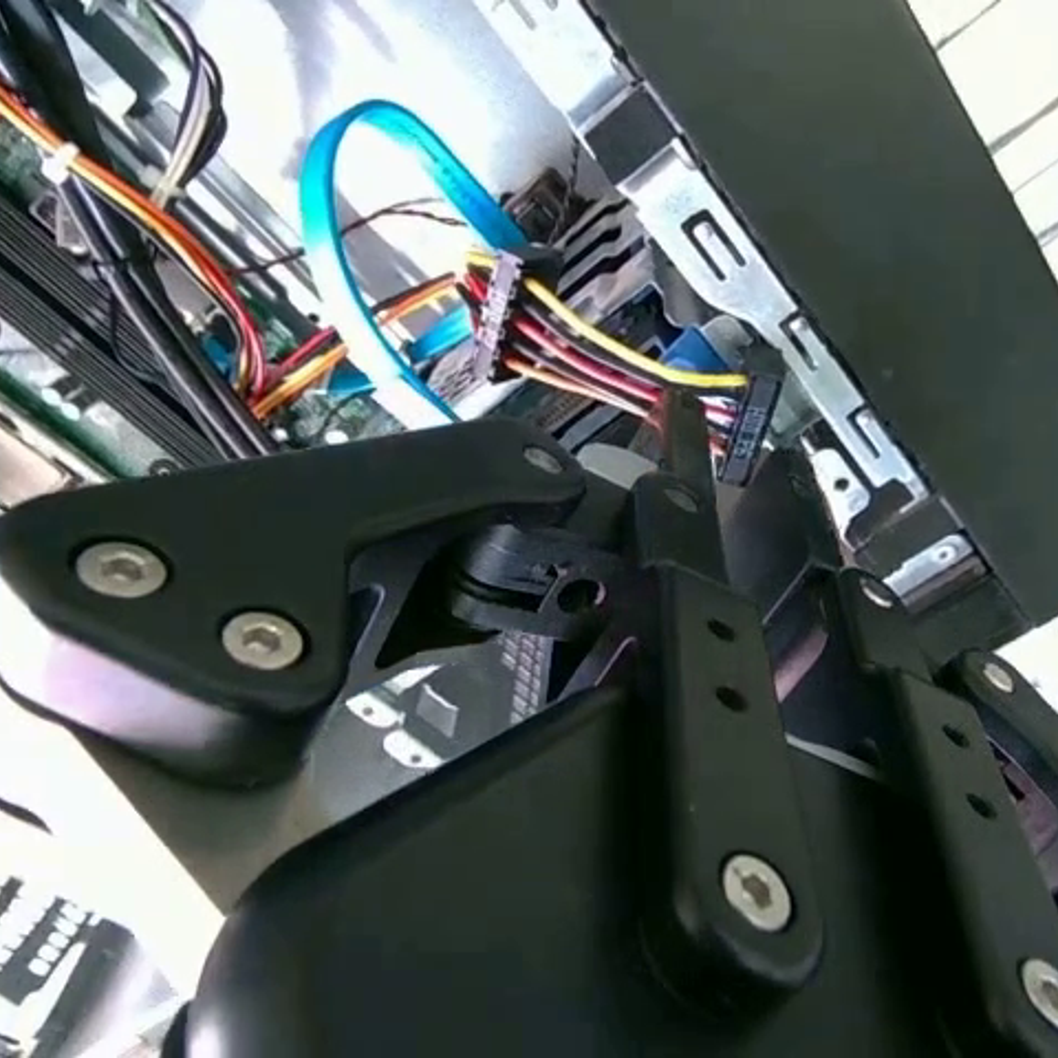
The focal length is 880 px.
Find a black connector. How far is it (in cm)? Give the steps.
Position in the image: (763, 364)
Edges: (740, 484), (768, 346)
Size in pixels = sqrt((768 - 740)^2 + (484 - 346)^2) = 141 px
True size ≈ 2.5 cm
Depth = focal length * true size / size in pixels = 880 * 2.5 / 141 = 15.6 cm
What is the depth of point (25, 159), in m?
0.270
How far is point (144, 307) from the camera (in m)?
0.234
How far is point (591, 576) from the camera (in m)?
0.111
